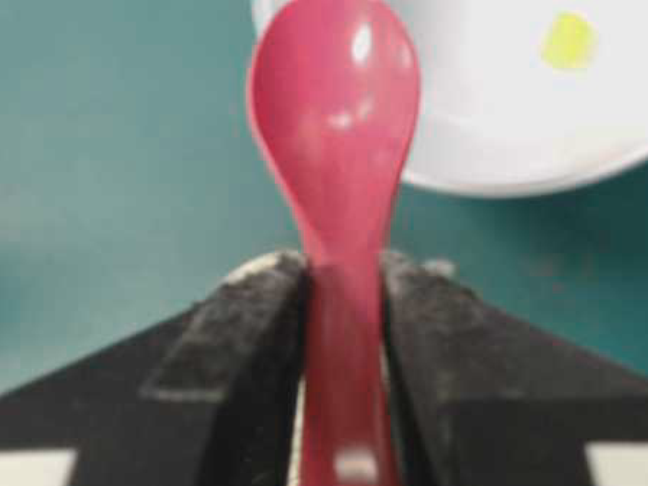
[request] I want to know how far the surface at 506,33 is from the camera. Tell me briefly.
[reply] 314 millimeters from the camera.
[request] Depth of the surface at 472,41 from the viewer? Tell me briefly.
[reply] Looks like 316 millimeters.
[request] Tell me the distance from the camera to the surface at 68,90. Tell me briefly.
[reply] 376 millimeters from the camera.
[request] Has the surface at 580,287 got more than 100 millimeters of space between it and the camera? (Y/N)
[reply] Y
[request] The surface at 132,9 closer than the surface at 560,15? (Y/N)
[reply] N
[request] How far back from the lens is the surface at 501,93? Answer in a sentence.
[reply] The depth is 305 millimeters.
[request] Not the pixel distance, the real one: how far is the surface at 68,90 from the surface at 506,33? Tell me briefly.
[reply] Best guess: 174 millimeters.
